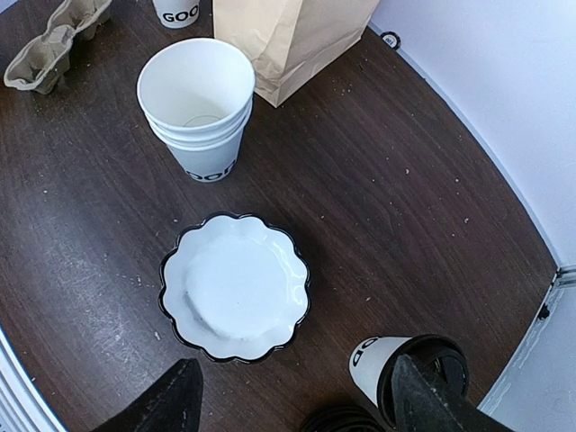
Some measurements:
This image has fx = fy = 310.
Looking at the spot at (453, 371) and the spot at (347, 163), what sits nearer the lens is the spot at (453, 371).
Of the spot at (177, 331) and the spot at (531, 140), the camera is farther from the spot at (531, 140).
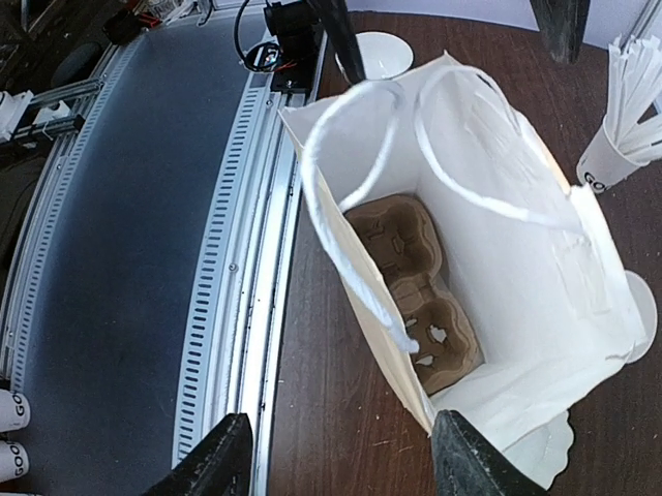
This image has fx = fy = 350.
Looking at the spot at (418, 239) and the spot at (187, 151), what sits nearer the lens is the spot at (418, 239).
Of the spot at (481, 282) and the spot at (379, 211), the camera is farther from the spot at (379, 211).
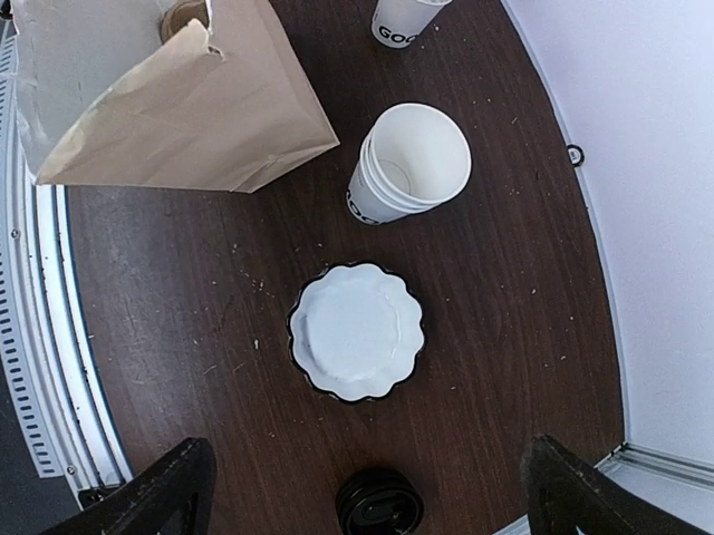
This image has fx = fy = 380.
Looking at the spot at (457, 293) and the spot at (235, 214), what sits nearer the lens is the spot at (235, 214).
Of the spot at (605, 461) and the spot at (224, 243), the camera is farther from the spot at (605, 461).
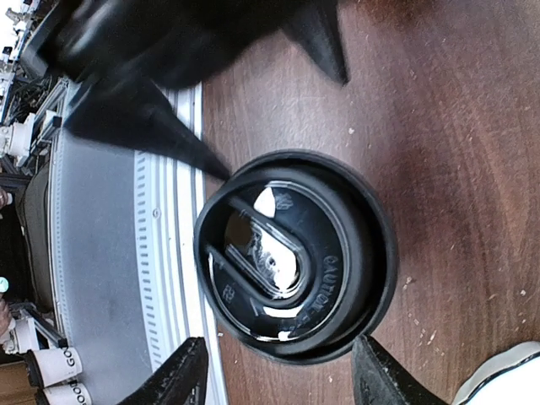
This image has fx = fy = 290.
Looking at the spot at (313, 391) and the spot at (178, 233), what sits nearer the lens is the spot at (313, 391).
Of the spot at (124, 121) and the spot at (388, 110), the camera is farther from the spot at (388, 110).
